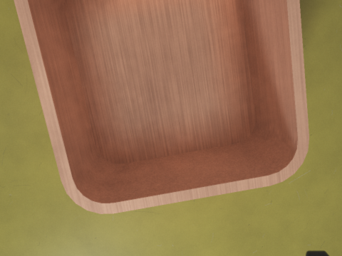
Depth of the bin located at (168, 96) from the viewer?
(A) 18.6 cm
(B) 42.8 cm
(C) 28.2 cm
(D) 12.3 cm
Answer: (C)
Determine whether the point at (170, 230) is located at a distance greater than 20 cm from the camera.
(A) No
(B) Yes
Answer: (B)
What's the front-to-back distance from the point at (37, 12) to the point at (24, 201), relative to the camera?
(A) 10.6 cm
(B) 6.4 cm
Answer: (A)
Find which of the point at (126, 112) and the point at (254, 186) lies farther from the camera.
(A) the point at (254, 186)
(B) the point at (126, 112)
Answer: (B)
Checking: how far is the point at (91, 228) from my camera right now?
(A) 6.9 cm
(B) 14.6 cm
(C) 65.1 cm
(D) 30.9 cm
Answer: (D)
